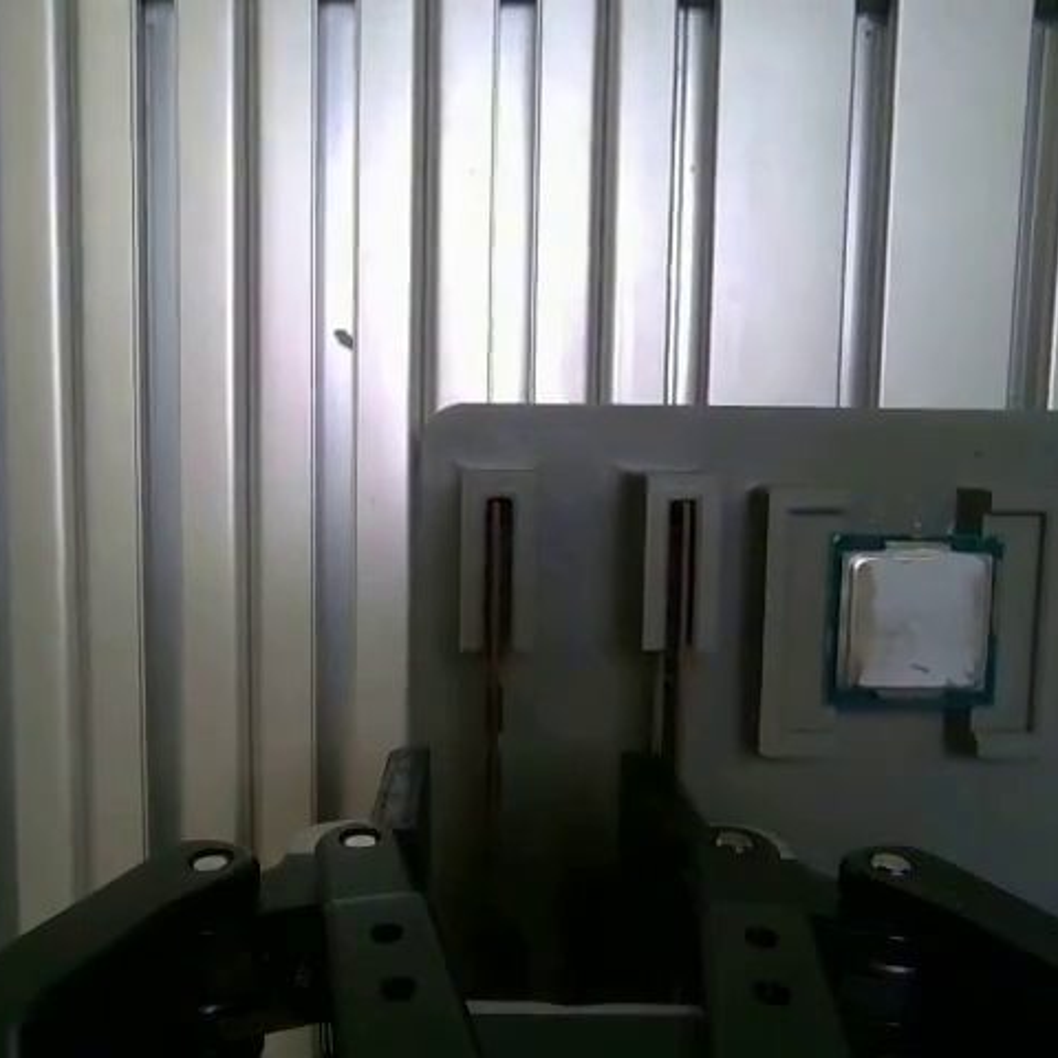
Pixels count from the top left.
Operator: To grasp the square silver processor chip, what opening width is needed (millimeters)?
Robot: roughly 32mm
